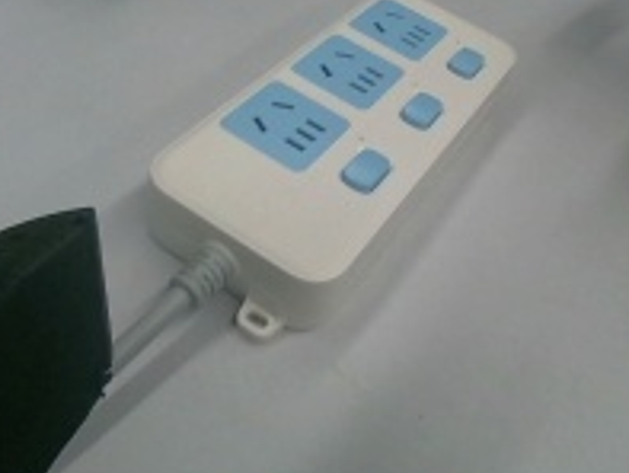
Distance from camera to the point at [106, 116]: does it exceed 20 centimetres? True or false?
true

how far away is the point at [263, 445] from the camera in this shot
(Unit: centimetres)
about 20.0 centimetres

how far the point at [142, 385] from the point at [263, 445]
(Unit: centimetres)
about 3.9 centimetres

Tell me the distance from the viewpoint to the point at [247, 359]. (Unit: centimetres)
about 21.6 centimetres

